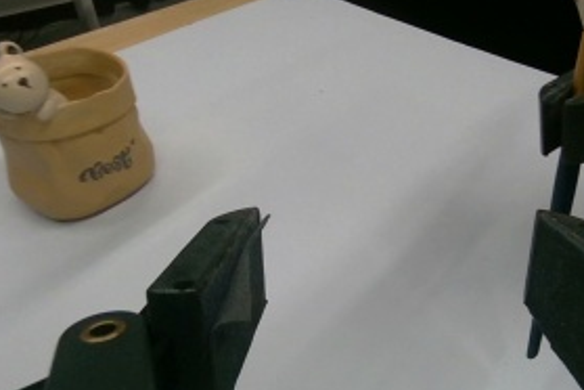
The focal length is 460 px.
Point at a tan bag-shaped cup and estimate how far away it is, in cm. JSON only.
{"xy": [57, 99], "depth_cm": 23.9}
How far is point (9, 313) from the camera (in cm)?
23.9
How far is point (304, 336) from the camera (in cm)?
24.7
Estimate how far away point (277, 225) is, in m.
0.303
